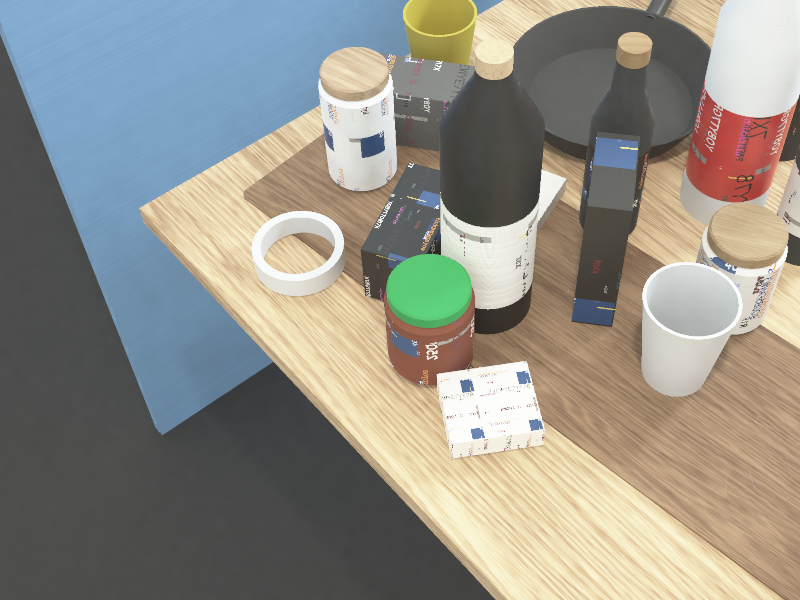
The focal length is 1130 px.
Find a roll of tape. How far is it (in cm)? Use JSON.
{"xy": [290, 227], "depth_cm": 118.1}
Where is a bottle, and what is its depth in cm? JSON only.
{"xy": [492, 186], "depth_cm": 93.7}
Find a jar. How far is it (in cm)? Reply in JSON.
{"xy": [358, 118], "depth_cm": 113.3}
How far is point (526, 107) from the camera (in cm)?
91.3
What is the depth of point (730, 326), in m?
0.961
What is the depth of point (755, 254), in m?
1.001
